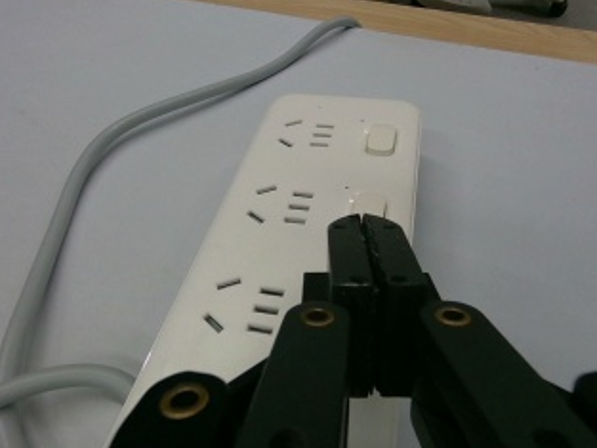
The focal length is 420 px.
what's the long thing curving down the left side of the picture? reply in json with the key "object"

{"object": "grey cable"}

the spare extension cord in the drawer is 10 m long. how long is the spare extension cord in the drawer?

the spare extension cord is 10 m long.

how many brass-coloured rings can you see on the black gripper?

three brass rings

Give the depth of pixel (x=203, y=275) relative to the camera. Reply in plain English.

The picture puts pixel (x=203, y=275) at a depth of 134 millimetres.

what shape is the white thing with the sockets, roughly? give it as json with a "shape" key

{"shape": "long rectangle with rounded corners"}

Which of these two is further from the camera: pixel (x=142, y=212), the white power strip seen at (x=304, y=244)? Reply in plain English.

Between pixel (x=142, y=212) and the white power strip seen at (x=304, y=244), the object deeper in the scene is pixel (x=142, y=212).

